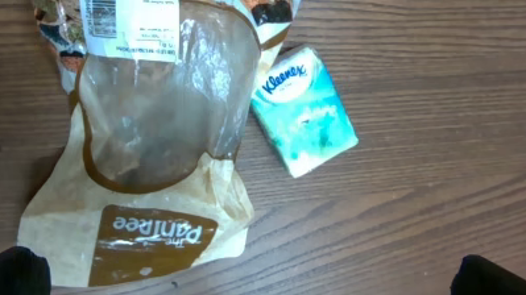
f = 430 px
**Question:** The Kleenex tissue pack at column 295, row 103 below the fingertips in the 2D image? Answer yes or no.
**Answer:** no

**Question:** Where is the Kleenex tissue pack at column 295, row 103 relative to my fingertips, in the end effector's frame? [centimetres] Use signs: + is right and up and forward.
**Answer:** [3.1, -3.7, 18.0]

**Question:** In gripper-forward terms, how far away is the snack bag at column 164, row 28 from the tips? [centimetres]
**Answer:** 14.9

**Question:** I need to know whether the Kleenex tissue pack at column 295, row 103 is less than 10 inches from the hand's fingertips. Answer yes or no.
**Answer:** yes

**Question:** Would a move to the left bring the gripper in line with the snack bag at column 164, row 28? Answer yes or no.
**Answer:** yes

